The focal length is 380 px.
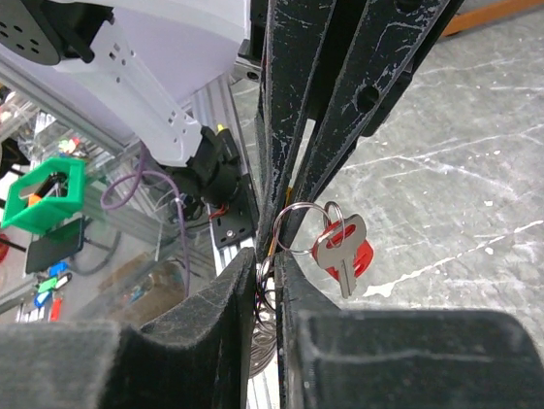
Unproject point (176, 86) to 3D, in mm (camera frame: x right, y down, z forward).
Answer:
(-202, -247, 810)

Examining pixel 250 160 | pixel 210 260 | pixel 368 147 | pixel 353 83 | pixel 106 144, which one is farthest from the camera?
pixel 106 144

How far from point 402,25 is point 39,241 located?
0.940m

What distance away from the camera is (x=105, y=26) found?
1.178ft

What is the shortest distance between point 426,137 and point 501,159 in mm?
100

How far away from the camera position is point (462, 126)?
1.637ft

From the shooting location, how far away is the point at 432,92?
54.5 centimetres

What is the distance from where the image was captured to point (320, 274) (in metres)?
0.507

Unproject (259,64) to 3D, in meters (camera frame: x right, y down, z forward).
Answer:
(-0.006, -0.066, 0.180)

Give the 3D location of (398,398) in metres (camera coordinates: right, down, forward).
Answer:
(0.010, 0.015, 0.029)

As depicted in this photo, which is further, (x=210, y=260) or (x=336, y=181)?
(x=210, y=260)

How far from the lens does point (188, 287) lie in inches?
22.84

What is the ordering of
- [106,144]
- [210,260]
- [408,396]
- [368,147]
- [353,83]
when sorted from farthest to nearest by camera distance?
[106,144], [210,260], [368,147], [353,83], [408,396]

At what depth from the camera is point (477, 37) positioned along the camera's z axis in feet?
1.797

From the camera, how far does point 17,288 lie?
0.803 meters

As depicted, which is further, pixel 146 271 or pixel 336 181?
pixel 146 271

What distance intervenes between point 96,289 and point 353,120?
2.310 feet

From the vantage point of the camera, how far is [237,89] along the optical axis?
766 mm

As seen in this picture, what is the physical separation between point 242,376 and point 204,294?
1.15 inches

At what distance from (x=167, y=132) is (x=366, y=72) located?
39.3 centimetres

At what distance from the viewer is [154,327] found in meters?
0.076
